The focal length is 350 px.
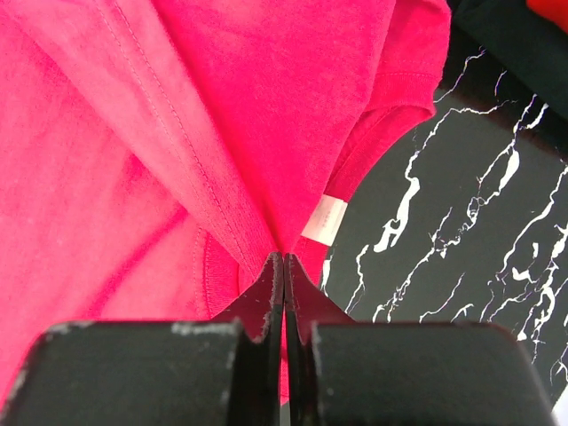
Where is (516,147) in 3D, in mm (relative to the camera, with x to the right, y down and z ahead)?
(151, -45, 226)

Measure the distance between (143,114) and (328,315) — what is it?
12.1 centimetres

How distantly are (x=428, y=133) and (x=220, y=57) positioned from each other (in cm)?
13.0

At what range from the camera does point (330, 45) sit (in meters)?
0.16

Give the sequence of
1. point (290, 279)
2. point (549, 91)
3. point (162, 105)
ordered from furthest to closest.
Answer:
point (549, 91) → point (162, 105) → point (290, 279)

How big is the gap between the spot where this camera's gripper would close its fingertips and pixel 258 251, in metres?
0.01

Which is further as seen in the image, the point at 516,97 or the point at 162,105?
the point at 516,97

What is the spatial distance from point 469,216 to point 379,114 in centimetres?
10.3

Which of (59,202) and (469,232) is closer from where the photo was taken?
(59,202)

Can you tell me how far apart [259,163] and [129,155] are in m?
0.07

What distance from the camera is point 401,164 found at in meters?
0.21

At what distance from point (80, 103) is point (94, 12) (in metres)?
0.04

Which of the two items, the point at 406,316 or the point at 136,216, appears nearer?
the point at 136,216

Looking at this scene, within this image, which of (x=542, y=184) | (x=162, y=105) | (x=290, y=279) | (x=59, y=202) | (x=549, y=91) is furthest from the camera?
(x=542, y=184)

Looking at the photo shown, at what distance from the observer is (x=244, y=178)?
16.8 centimetres

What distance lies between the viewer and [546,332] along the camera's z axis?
26.2 centimetres

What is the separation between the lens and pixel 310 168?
17.0 centimetres

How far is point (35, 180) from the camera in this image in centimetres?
17.3

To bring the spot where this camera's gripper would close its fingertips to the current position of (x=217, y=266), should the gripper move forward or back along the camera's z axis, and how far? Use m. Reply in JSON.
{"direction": "forward", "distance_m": 0.045}

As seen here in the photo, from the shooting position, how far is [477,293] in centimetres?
24.3

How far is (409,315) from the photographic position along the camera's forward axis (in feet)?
0.78

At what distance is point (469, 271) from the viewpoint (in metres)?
0.24

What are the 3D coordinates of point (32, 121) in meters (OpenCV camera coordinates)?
(-0.124, -0.046, 0.166)

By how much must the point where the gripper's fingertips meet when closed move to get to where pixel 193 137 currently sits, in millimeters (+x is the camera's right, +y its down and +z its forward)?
(-40, -55, 4)

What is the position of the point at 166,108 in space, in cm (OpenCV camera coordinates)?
(-5.3, -4.7, 15.0)

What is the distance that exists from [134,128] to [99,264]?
0.261 feet

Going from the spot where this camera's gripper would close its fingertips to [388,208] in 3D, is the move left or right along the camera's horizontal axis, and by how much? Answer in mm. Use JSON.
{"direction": "right", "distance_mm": 65}
